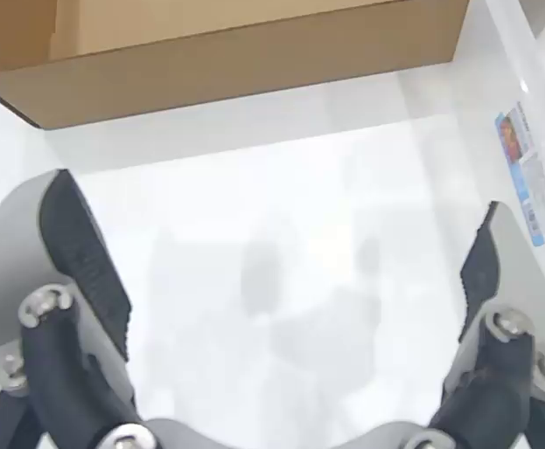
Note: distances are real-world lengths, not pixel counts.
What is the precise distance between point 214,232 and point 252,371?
0.075 m

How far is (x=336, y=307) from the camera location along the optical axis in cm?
22.1

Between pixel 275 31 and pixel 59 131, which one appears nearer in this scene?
pixel 275 31

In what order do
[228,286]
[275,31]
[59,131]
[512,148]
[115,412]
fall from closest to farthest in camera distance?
1. [115,412]
2. [512,148]
3. [275,31]
4. [228,286]
5. [59,131]

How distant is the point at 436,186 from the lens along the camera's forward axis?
233mm

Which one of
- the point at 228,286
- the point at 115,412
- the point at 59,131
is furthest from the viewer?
the point at 59,131

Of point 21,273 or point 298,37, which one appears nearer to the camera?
point 21,273

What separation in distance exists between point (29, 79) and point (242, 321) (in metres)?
0.169

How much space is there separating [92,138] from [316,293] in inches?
6.53

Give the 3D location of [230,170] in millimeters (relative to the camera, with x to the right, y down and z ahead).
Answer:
(-24, -32, 243)

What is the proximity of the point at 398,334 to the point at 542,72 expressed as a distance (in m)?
0.134

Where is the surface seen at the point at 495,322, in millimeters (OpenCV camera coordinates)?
(45, 20, 88)

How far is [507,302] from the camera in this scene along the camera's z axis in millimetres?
93

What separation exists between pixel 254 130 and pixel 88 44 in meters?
0.138

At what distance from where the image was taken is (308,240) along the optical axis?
0.231 m

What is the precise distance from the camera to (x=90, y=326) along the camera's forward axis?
0.292 ft

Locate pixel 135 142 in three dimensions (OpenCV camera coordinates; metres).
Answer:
(-0.084, -0.050, 0.252)

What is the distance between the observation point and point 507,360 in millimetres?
81

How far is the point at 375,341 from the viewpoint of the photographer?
0.216m

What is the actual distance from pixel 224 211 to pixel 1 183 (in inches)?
5.70

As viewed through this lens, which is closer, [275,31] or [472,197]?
[275,31]

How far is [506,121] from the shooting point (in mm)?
181

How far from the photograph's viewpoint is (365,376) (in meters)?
0.213
